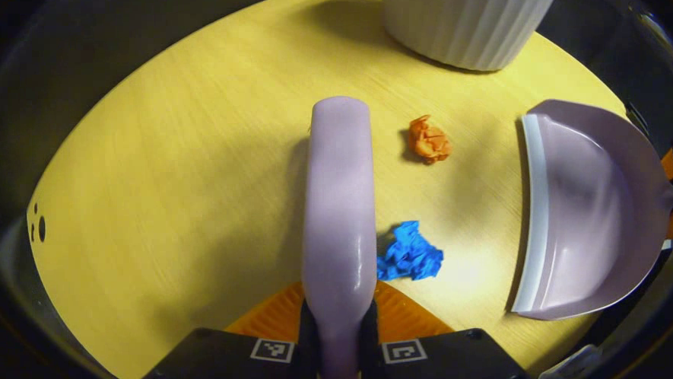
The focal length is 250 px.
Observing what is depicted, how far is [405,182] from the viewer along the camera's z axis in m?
0.187

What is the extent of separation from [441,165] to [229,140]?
186mm

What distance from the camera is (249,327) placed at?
88 mm

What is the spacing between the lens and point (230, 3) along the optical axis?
0.816 ft

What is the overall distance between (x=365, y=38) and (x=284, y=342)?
32.4 cm

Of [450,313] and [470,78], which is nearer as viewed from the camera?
[450,313]

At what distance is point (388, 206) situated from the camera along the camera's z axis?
0.594 ft

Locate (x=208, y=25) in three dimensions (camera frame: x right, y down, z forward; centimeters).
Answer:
(-20.6, -28.9, 26.1)

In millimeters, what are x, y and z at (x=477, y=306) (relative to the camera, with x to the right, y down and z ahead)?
(115, 112, 154)

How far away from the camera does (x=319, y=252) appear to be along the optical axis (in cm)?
10.6

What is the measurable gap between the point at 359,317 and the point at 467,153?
17.7cm

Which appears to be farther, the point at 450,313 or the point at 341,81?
the point at 341,81

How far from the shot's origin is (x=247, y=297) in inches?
6.25

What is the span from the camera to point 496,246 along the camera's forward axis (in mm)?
169

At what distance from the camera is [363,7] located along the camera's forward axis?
0.879 feet

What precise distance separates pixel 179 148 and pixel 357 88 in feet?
0.607

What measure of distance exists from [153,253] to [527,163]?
369 mm

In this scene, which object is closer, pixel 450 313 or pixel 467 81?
pixel 450 313

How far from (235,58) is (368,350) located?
31.8cm

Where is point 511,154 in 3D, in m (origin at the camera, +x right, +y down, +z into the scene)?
(0.174, -0.036, 0.194)

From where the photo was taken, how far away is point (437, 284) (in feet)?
0.532
